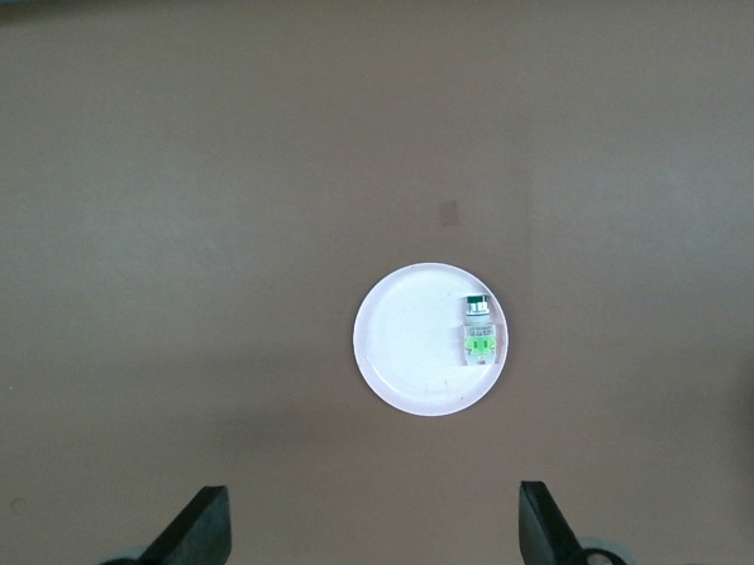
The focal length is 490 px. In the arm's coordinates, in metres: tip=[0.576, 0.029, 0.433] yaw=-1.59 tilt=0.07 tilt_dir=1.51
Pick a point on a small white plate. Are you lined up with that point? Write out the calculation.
Small white plate: pixel (411, 316)
Spot straight below the gripper: (425, 329)
Gap right in the picture ≈ -0.017 m
Gap up in the picture ≈ 0.015 m
Picture right, in the arm's axes = (cos(yaw), sin(yaw)) = (cos(-1.59), sin(-1.59)) = (-0.019, -1.000)
Picture up, in the arm's axes = (-sin(yaw), cos(yaw)) = (1.000, -0.019)
Move = gap right × picture right + gap up × picture up = -0.017 × (-0.019, -1.000) + 0.015 × (1.000, -0.019) = (0.015, 0.017) m
Goal = tip + move = (0.576, 0.029) + (0.015, 0.017) = (0.591, 0.046) m
Length of the move = √(0.015² + 0.017²) = 0.023 m
Lined up (within 0.02 m)? 0.023 ≥ 0.02, so no
